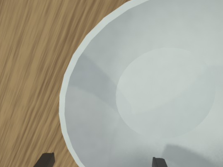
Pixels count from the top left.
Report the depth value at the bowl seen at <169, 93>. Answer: The camera is 4.8 in from the bowl seen at <169, 93>.
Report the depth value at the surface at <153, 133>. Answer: The camera is 5.2 in from the surface at <153, 133>.
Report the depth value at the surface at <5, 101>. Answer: The camera is 5.3 in from the surface at <5, 101>.
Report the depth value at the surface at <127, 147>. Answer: The camera is 5.0 in from the surface at <127, 147>.
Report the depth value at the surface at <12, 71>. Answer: The camera is 5.0 in from the surface at <12, 71>.
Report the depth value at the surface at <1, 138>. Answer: The camera is 5.7 in from the surface at <1, 138>.
